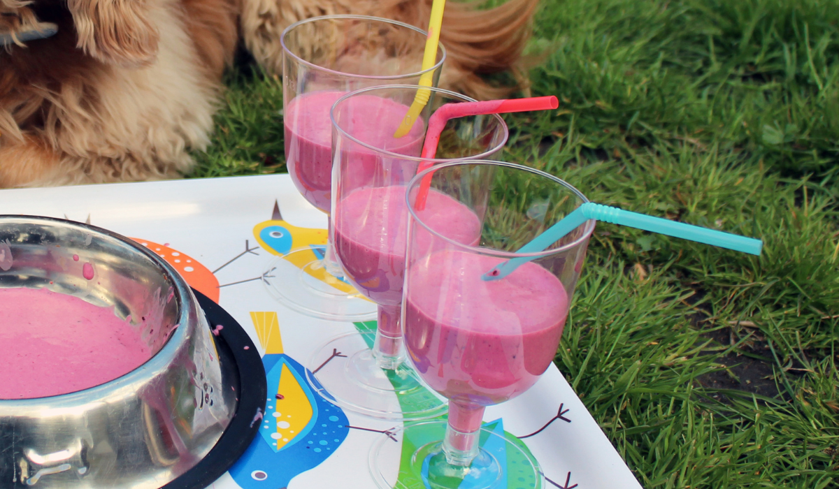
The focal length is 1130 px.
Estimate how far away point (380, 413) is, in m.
0.496
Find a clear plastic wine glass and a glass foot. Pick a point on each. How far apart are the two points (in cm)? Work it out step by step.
Clear plastic wine glass: at (384, 239), depth ≈ 46.9 cm
Glass foot: at (370, 383), depth ≈ 51.3 cm
Gap across the image ≈ 6.5 cm
Depth gap = 51.3 − 46.9 = 4.4 cm
Distance = √(gap across the image² + depth gap²) = √(6.5² + 4.4²) = 7.8 cm
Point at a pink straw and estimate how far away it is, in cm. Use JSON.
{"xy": [463, 112], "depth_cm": 47.6}
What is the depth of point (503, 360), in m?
0.417
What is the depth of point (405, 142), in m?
0.511
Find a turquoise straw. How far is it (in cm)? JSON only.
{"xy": [630, 222], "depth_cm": 40.6}
